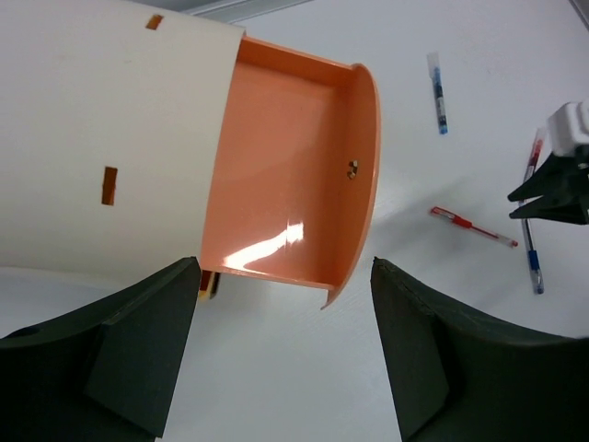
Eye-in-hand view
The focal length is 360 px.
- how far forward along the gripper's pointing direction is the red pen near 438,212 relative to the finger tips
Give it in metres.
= 0.264
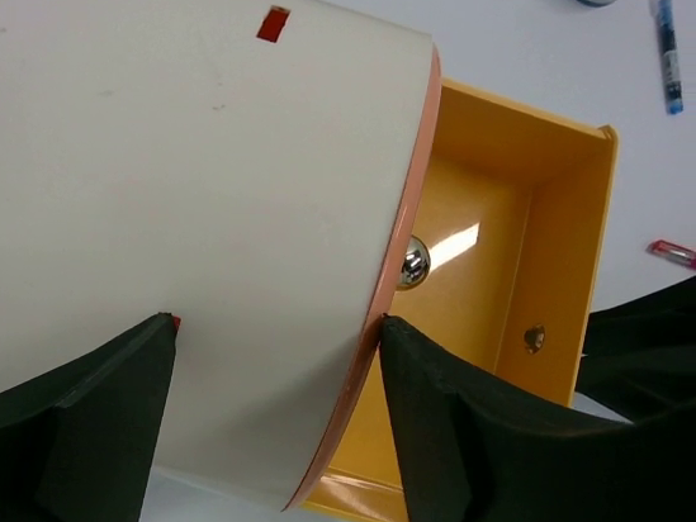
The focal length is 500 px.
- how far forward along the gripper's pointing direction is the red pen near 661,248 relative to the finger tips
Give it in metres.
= 0.202
